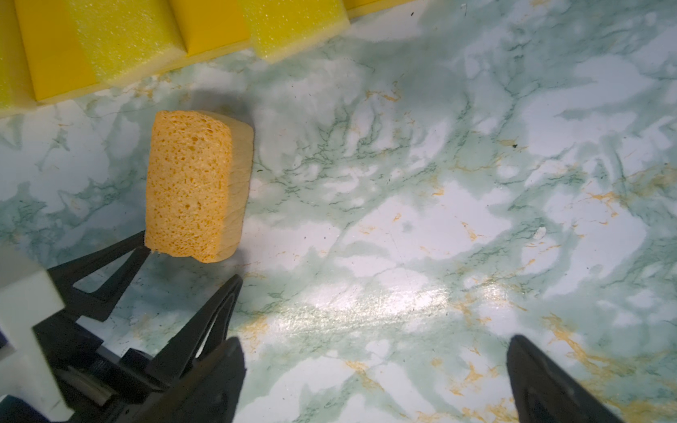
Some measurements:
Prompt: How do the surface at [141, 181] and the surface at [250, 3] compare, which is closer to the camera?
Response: the surface at [250, 3]

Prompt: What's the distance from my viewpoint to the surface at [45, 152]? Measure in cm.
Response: 28.9 cm

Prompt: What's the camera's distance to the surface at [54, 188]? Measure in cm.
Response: 29.3 cm

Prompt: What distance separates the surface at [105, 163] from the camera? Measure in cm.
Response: 27.7 cm

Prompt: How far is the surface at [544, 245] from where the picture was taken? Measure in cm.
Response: 20.1 cm

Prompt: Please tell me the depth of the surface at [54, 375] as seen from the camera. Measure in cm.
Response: 18.4 cm

